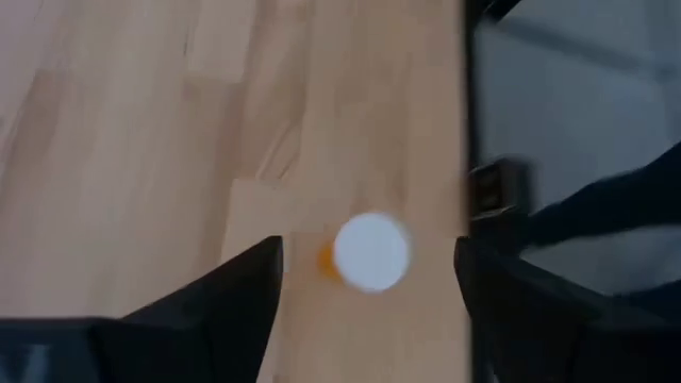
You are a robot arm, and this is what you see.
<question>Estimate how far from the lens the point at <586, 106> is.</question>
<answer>Close to 142.0 cm.</answer>
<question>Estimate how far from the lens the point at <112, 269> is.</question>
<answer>Close to 22.1 cm.</answer>
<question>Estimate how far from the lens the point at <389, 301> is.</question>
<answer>Close to 26.6 cm.</answer>
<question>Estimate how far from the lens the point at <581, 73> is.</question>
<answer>Close to 146.0 cm.</answer>
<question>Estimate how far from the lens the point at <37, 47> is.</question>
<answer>Close to 24.0 cm.</answer>
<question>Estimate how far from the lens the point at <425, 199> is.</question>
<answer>Close to 29.5 cm.</answer>
